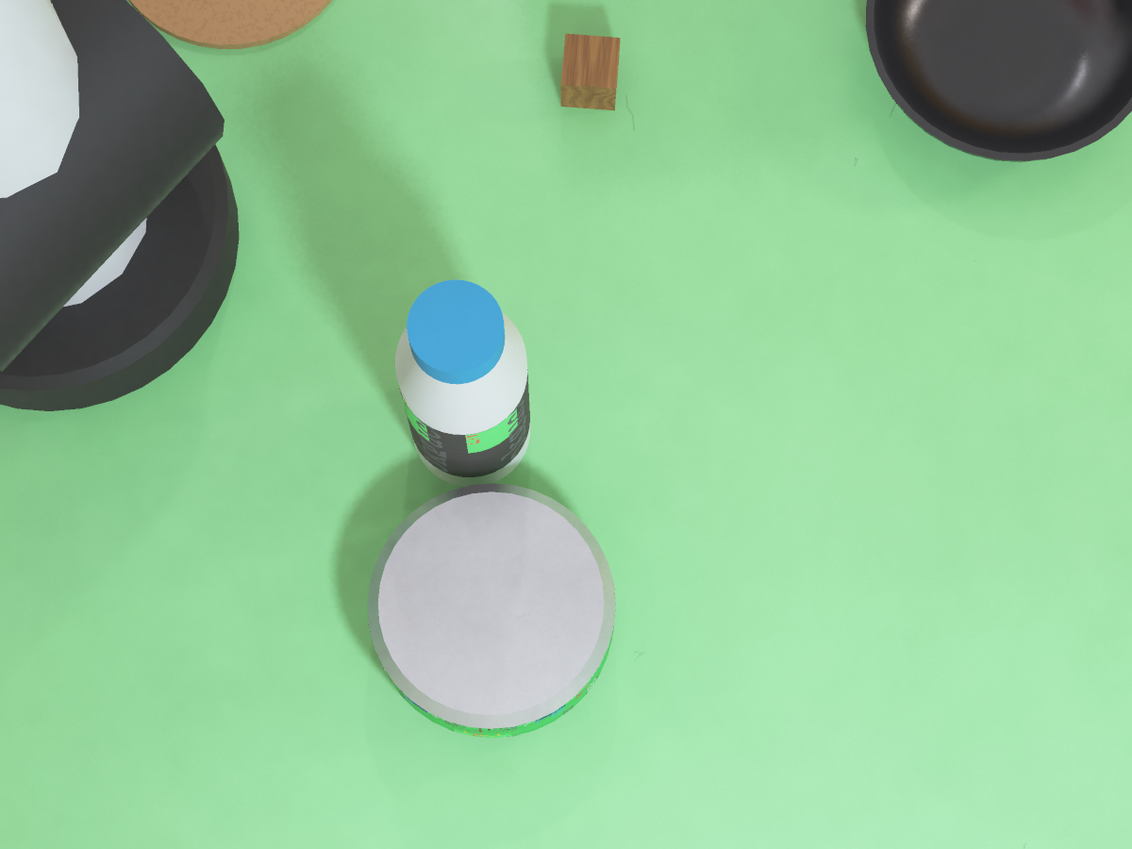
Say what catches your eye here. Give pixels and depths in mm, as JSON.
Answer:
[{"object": "can", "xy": [491, 609], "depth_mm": 729}]

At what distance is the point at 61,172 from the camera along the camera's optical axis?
672 mm

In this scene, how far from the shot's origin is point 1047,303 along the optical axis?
2.607ft

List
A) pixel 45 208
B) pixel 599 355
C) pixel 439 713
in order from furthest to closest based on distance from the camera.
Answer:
1. pixel 599 355
2. pixel 439 713
3. pixel 45 208

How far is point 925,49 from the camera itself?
0.816 metres

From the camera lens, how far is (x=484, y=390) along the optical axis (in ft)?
2.229

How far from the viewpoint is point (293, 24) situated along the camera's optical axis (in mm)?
818

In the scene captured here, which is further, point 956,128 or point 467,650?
point 956,128

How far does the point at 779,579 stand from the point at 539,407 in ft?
0.353

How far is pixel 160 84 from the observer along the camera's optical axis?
68.3cm

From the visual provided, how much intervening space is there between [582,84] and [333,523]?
7.33 inches

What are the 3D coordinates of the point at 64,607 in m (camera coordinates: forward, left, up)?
(0.764, 0.179, -0.065)

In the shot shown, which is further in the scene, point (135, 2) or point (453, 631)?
point (135, 2)

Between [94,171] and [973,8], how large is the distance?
346mm

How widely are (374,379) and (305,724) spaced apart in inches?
5.03

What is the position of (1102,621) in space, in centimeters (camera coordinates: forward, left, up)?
(76.4, -19.1, -7.0)

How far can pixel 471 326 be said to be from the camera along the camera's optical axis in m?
0.661

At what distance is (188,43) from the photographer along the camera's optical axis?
82.1 centimetres
